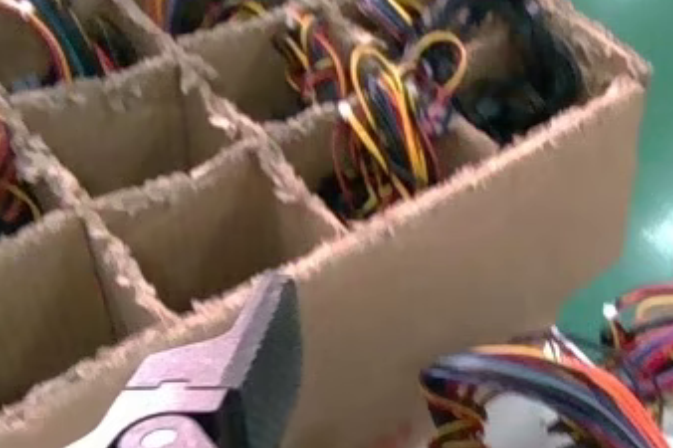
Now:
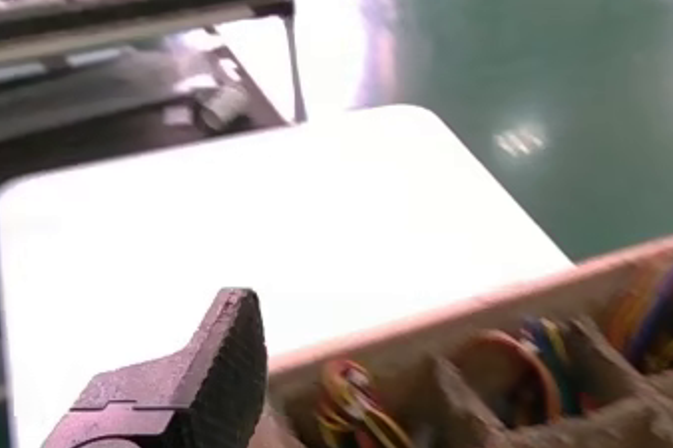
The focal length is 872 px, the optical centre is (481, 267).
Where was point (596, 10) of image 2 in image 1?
out of view
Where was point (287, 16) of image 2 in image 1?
out of view
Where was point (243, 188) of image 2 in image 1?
out of view
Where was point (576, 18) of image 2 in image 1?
out of view
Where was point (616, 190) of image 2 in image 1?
out of view
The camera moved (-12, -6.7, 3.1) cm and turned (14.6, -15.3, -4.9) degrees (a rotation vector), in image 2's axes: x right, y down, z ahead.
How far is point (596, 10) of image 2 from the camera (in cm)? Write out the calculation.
In image 1: out of view, so can't triangulate
Depth by eye ≈ 331.4 cm
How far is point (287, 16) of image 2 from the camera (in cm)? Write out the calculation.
In image 1: out of view, so can't triangulate
Depth by eye ≈ 137.7 cm
